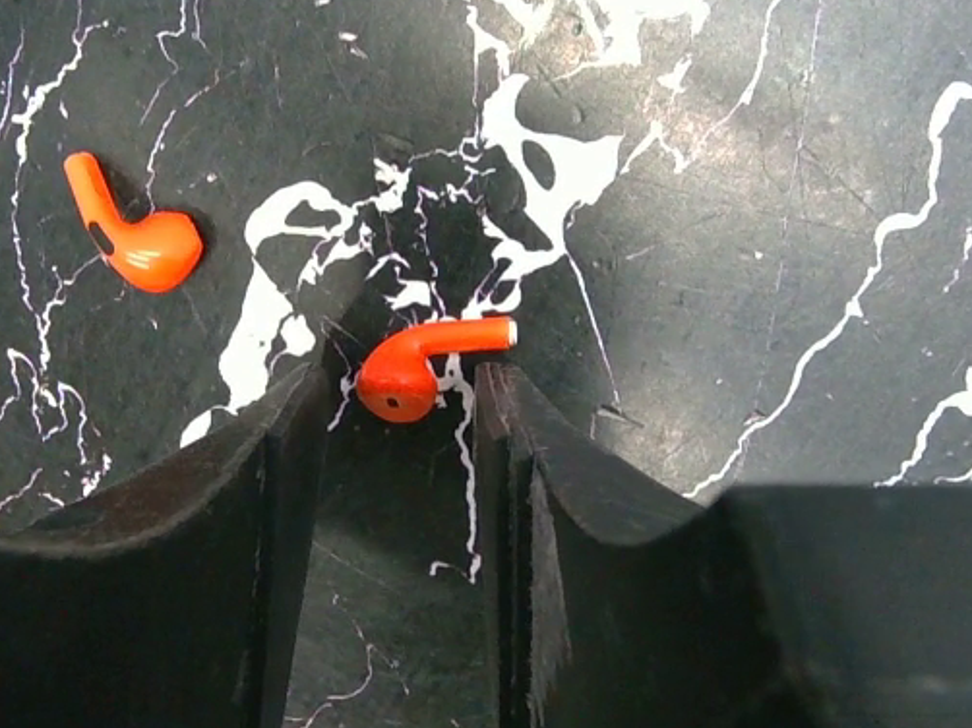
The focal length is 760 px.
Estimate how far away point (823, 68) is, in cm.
13.4
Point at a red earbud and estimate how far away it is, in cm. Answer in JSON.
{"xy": [157, 250], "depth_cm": 14.4}
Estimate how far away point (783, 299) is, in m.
0.143
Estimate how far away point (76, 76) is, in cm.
15.1
